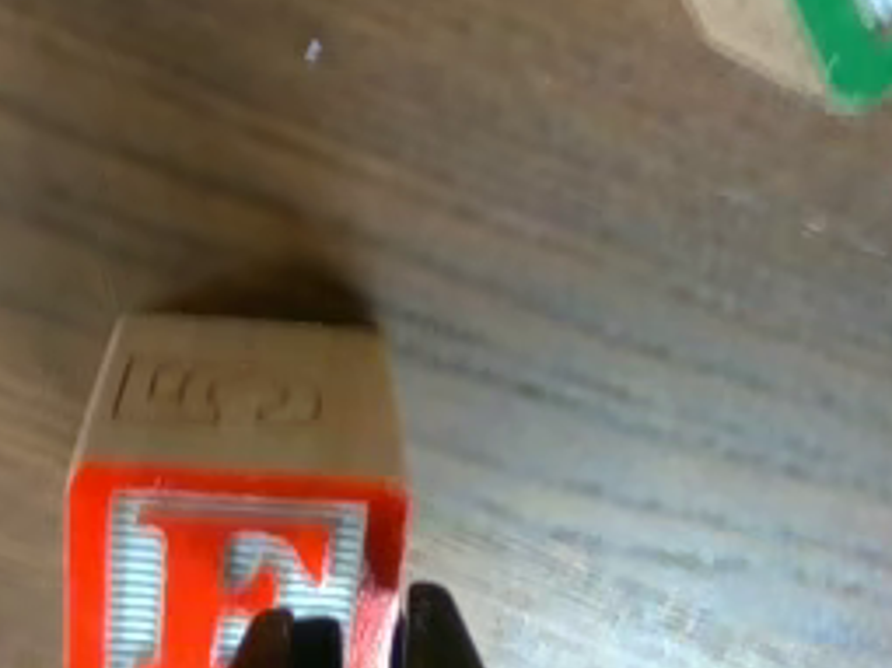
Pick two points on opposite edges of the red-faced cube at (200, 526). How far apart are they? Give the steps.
Actual size ≈ 3.0 cm
Opposite edges: (72, 519), (404, 539)
Size in the image = √((404 − 72)² + (539 − 519)²) = 333 px
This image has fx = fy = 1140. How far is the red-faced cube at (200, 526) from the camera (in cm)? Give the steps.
Distance from the camera = focal length × actual size / size in the image = 1140 × 3.0 / 333 = 10.3 cm
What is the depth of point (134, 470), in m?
0.101
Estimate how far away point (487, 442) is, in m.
0.133
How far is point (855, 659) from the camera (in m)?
0.146
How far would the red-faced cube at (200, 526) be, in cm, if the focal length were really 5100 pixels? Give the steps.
Distance from the camera = focal length × actual size / size in the image = 5100 × 3.0 / 333 = 45.9 cm
